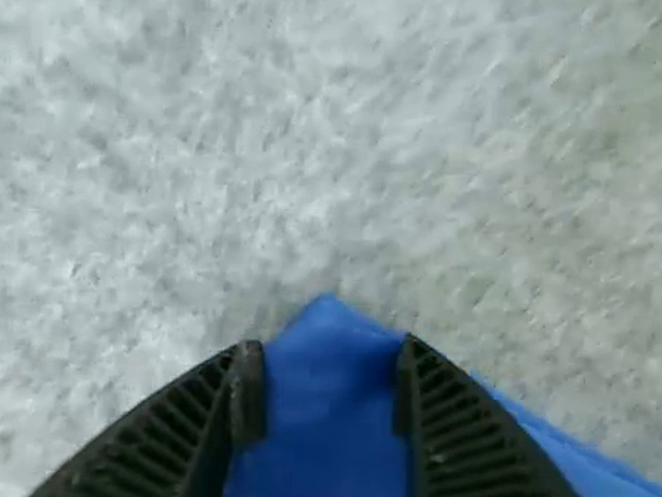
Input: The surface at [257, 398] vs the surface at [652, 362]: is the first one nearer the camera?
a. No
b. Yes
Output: b
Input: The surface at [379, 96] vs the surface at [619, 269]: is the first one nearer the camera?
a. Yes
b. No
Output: a
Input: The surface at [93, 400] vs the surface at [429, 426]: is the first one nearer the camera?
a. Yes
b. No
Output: b
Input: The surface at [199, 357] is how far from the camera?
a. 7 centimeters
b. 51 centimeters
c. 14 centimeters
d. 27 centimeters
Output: c
